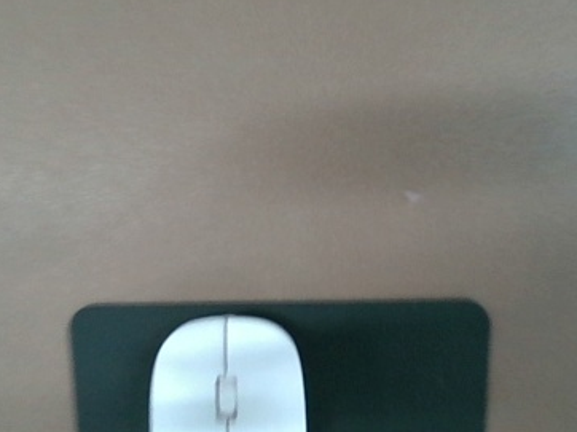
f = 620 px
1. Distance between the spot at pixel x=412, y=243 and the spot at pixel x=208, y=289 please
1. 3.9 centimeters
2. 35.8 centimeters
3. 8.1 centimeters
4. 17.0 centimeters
3. 8.1 centimeters
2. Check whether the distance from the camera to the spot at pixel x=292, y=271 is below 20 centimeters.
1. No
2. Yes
1. No
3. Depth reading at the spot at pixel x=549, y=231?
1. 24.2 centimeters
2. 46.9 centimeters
1. 24.2 centimeters
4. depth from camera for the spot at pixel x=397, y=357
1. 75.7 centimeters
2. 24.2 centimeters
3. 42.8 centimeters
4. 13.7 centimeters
2. 24.2 centimeters
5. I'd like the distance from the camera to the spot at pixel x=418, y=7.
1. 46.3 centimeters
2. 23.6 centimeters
2. 23.6 centimeters
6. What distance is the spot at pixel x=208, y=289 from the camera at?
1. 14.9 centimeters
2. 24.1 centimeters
2. 24.1 centimeters
